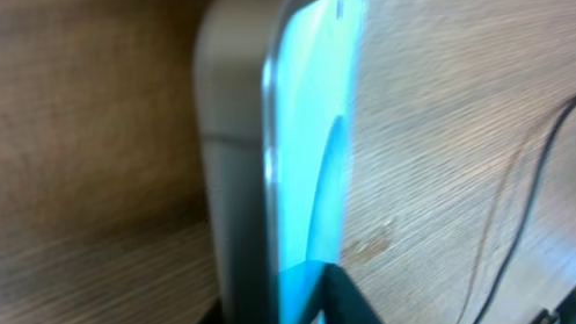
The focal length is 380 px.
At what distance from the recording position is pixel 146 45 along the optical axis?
74 mm

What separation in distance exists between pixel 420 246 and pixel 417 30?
0.111 m

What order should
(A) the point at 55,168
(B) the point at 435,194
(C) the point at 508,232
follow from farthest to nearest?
(C) the point at 508,232
(B) the point at 435,194
(A) the point at 55,168

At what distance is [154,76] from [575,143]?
307 mm

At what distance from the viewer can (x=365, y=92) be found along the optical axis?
0.380ft

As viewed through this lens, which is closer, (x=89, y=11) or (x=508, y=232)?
(x=89, y=11)

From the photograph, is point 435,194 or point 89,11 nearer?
point 89,11

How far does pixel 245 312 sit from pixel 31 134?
0.050 m

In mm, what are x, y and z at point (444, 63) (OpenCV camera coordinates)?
(57, -36, 134)

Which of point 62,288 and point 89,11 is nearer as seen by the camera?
point 89,11

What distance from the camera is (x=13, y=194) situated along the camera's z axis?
0.236ft

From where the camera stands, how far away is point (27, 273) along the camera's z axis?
80 mm

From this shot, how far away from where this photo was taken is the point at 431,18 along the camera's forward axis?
11.9 cm

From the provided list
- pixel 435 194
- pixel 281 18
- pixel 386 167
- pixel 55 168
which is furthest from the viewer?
pixel 435 194

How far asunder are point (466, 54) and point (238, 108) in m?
0.121

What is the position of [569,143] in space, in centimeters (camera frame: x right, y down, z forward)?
(20.2, -1.3, 26.1)

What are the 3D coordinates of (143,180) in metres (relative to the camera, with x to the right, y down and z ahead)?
(-0.033, 0.004, 0.086)

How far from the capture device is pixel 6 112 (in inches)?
2.59

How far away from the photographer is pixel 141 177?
85mm

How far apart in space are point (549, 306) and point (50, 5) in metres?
0.656

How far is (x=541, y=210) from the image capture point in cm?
29.0

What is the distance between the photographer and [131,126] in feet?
0.258

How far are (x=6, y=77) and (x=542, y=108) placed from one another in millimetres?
239
